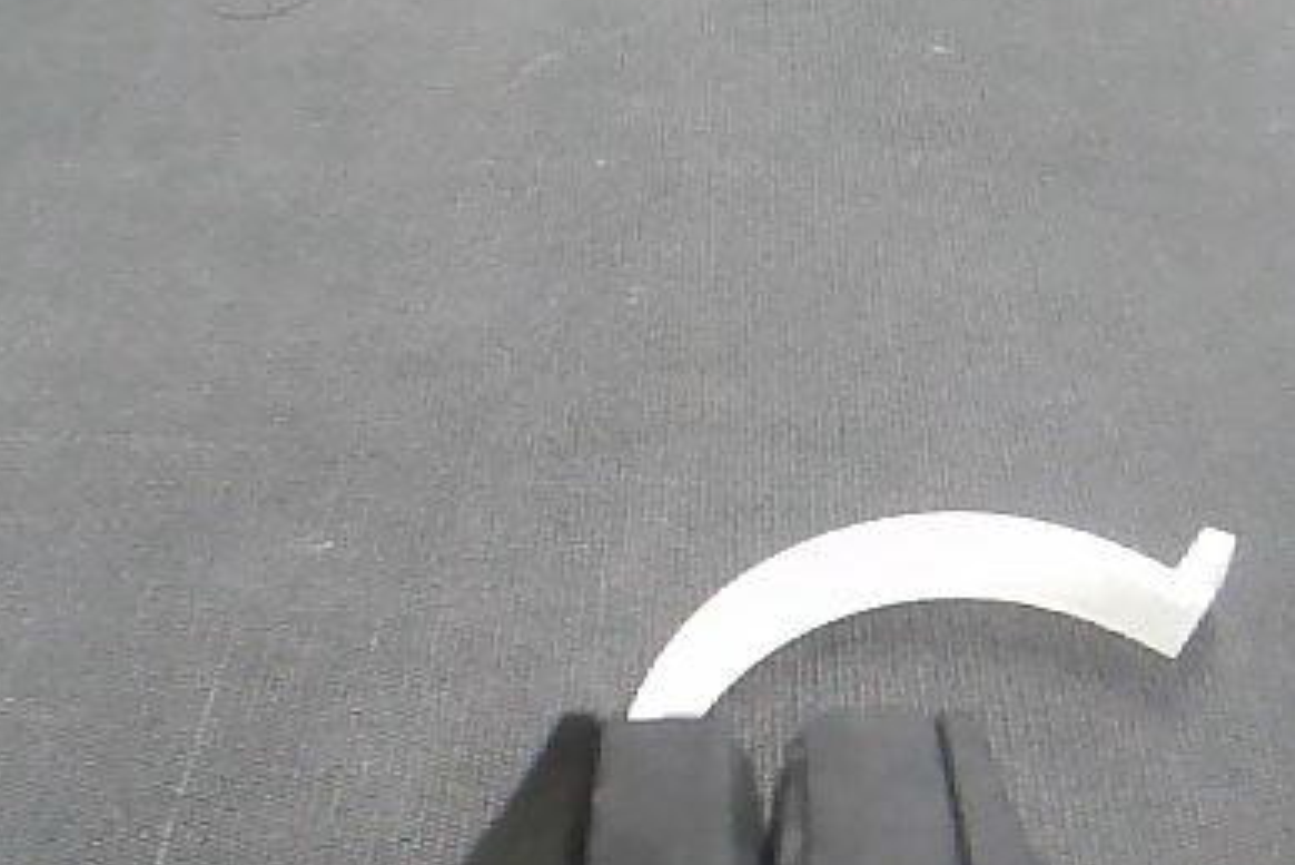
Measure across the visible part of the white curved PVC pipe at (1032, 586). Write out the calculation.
True size ≈ 13.0 cm
Edges: (678, 631), (1228, 562)
Apparent size = √((1228 − 678)² + (631 − 562)²) = 554 px
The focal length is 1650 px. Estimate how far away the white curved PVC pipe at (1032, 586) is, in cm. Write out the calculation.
Depth = focal length × true size ÷ apparent size = 1650 × 13.0 ÷ 554 = 38.7 cm
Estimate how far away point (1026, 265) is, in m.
0.513
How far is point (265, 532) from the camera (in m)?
0.426
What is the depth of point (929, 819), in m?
0.093
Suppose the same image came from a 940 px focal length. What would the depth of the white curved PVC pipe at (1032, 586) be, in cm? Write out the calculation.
Depth = focal length × true size ÷ apparent size = 940 × 13.0 ÷ 554 = 22.1 cm
